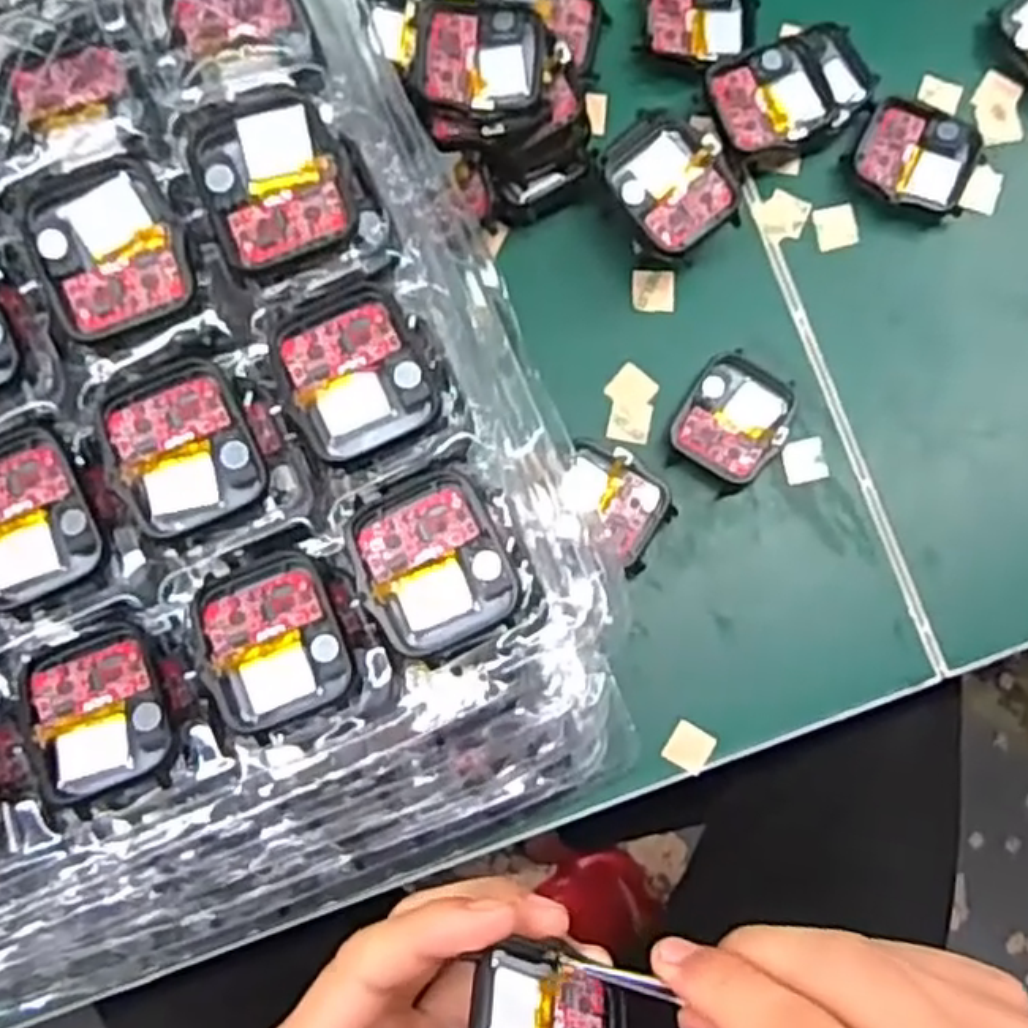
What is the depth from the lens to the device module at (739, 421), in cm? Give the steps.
Edges: (764, 369), (701, 470)
True size parallel to the image plane ≈ 4.4 cm
Size in the image = √((764 − 701)² + (470 − 369)²) = 119 px
Focal length ≈ 980 px
Distance from the camera = focal length × true size ÷ size in the image = 980 × 4.4 ÷ 119 = 36.2 cm
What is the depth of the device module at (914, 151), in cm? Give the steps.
Edges: (859, 136), (968, 181)
True size parallel to the image plane ≈ 4.5 cm
Size in the image = √((968 − 859)² + (181 − 136)²) = 118 px
Distance from the camera = focal length × true size ÷ size in the image = 980 × 4.5 ÷ 118 = 37.4 cm
